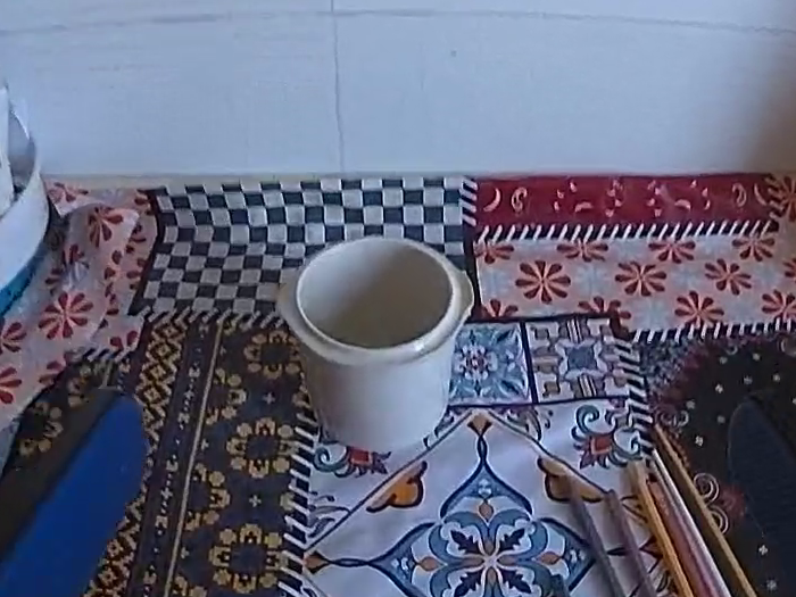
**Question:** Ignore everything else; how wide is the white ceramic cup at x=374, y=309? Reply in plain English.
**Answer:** Approximately 9 cm.

